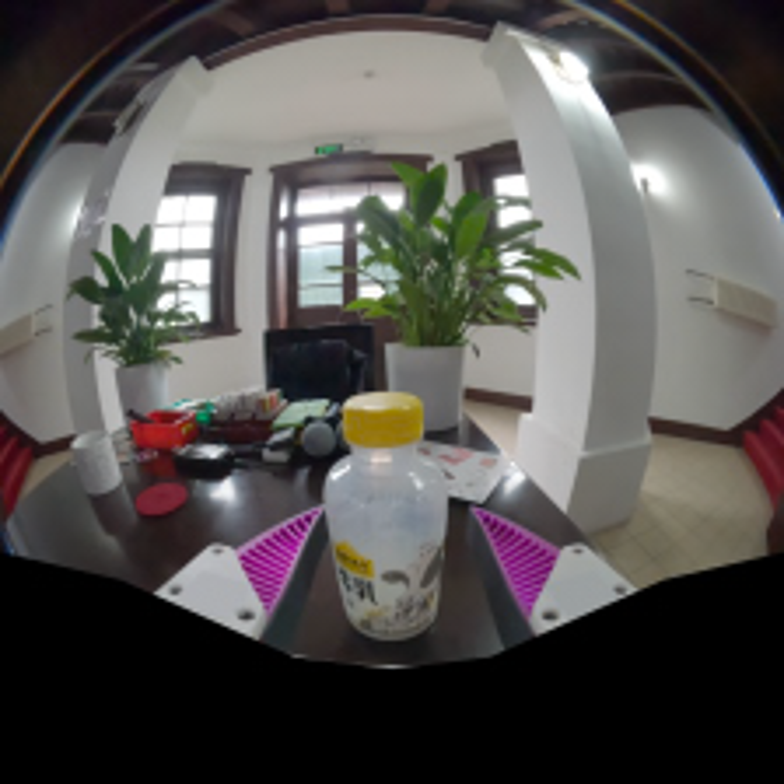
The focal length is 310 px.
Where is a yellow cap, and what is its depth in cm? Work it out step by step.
Pixel: (372, 421)
Opposite edges: (344, 420), (421, 420)
Size in pixels = 421 − 344 = 77 px
Actual size ≈ 3.7 cm
Depth = focal length × actual size / size in pixels = 310 × 3.7 / 77 = 14.9 cm
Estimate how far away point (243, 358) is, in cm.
329.9
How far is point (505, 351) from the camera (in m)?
3.214
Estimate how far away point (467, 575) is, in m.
0.224
